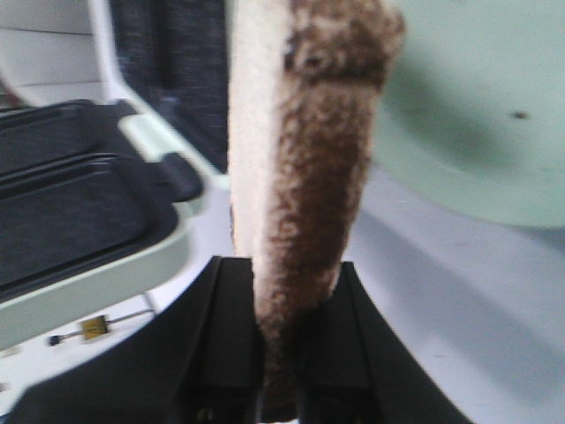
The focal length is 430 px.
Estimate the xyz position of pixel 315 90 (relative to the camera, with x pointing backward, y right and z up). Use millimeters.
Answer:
(-61, 5, 14)

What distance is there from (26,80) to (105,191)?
44.70 inches

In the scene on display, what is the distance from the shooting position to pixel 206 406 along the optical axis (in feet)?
0.252

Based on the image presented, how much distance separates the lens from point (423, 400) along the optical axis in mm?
69

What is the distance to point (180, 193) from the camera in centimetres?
26.6

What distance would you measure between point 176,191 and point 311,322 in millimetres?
198

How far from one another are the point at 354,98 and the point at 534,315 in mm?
155

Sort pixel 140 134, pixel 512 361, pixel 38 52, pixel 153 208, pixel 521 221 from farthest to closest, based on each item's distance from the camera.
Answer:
1. pixel 38 52
2. pixel 140 134
3. pixel 153 208
4. pixel 512 361
5. pixel 521 221

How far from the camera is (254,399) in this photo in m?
0.076

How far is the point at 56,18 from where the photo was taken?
1158mm

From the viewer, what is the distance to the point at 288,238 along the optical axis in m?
0.076

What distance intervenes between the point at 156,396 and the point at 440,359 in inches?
7.49

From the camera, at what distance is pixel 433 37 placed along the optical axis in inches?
6.98

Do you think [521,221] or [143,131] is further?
[143,131]

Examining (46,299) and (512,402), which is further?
(46,299)

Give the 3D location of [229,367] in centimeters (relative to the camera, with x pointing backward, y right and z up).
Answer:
(-7.8, -1.0, -3.1)

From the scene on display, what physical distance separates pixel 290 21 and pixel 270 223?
3.3cm

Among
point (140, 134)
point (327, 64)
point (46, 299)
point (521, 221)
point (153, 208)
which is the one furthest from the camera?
point (140, 134)

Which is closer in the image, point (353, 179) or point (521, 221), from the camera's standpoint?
point (353, 179)

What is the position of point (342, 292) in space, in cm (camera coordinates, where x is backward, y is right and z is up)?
(-9.5, 1.3, -2.2)

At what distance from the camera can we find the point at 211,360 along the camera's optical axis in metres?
0.079

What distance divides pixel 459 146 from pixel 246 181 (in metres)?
0.099

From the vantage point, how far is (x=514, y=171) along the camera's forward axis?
0.160 meters
